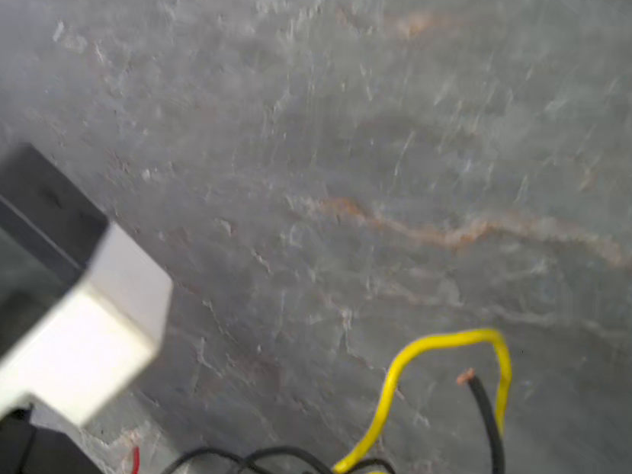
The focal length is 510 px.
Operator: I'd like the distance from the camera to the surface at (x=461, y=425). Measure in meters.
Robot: approx. 0.221 m
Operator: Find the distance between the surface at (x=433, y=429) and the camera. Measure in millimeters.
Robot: approx. 224 mm
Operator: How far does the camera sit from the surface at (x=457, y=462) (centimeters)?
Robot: approx. 21.7 cm
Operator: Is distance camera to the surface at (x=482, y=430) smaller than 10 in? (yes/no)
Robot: yes
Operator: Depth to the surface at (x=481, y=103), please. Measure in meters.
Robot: approx. 0.267 m
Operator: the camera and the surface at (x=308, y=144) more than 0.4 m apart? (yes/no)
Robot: no
